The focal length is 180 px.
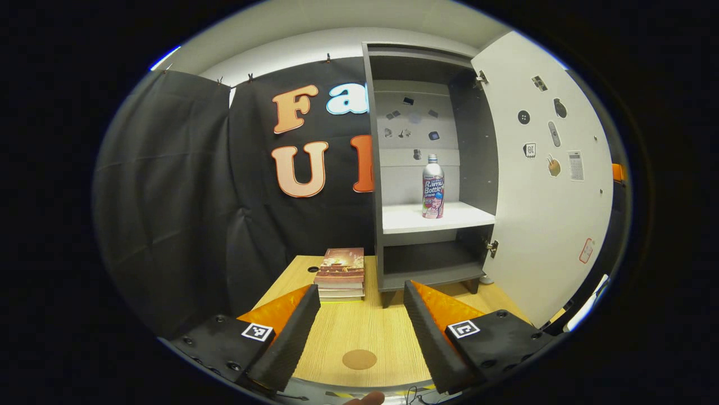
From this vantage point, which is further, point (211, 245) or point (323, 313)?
point (211, 245)

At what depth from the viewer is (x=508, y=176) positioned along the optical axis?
0.354 meters

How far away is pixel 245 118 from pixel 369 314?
1.290 meters

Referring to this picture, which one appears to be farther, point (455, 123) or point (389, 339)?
point (455, 123)

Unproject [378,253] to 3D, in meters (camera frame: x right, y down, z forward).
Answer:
(0.039, 0.139, 0.455)

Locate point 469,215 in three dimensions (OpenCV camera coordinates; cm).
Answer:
(32.4, 3.4, 48.8)

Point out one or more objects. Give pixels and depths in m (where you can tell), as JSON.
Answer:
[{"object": "coaster", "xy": [359, 360]}, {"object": "bottle", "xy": [433, 186], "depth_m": 0.474}, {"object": "table", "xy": [387, 332], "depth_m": 0.421}]

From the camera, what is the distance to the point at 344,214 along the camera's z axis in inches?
36.89

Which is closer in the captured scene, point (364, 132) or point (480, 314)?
point (480, 314)

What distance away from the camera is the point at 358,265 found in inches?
25.89

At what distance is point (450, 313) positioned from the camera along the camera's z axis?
0.084 meters

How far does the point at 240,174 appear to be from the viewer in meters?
0.862

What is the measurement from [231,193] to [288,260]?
1.978 feet

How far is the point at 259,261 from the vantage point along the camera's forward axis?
95.7 cm

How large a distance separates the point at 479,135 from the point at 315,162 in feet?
2.484

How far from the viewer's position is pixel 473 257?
0.567 metres

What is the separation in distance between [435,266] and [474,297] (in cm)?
22.9

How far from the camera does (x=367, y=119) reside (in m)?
0.827
